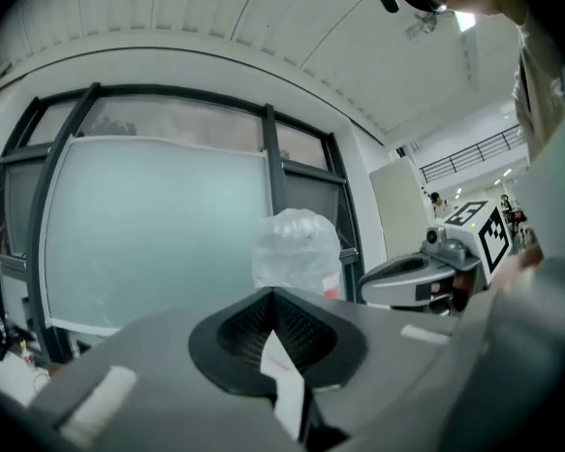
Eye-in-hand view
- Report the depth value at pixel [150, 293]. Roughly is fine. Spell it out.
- Five hundred eighty-three millimetres
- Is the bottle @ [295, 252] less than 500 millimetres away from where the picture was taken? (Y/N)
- Y
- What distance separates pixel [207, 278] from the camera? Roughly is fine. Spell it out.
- Seven hundred seventy-one millimetres
